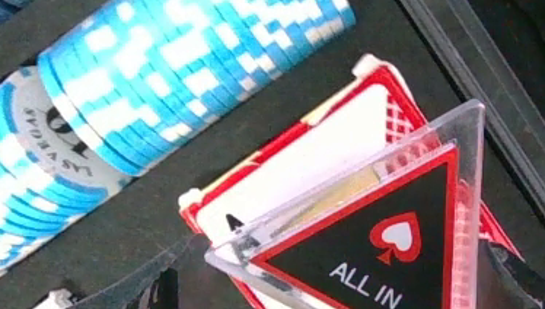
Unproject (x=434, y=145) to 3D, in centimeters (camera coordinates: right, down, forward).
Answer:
(3.8, -0.2, 14.4)

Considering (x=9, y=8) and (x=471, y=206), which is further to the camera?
(x=9, y=8)

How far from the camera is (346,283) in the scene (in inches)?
5.78

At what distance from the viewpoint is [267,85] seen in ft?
0.552

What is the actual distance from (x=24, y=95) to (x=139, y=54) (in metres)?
0.032

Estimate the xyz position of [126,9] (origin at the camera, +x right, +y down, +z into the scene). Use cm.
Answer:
(-3.4, -3.4, 15.8)

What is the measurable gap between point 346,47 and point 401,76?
0.053ft

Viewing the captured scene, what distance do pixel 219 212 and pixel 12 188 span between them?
0.162ft

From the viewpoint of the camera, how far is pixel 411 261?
145 millimetres

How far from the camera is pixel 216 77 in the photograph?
0.518ft

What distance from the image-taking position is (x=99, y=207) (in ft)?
0.579

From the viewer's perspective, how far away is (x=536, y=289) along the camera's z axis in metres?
0.103

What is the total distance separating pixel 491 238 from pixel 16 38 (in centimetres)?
13.4

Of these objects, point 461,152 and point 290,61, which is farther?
point 290,61

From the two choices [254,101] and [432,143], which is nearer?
[432,143]

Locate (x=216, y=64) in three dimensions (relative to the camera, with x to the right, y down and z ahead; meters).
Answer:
(-0.013, -0.021, 0.156)

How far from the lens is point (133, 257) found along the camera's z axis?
0.179 meters

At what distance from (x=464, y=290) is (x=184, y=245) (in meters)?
0.067

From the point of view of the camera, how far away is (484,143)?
165 millimetres

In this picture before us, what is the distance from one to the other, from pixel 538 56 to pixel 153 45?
3.89 inches

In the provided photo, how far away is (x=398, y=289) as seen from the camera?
0.146 meters
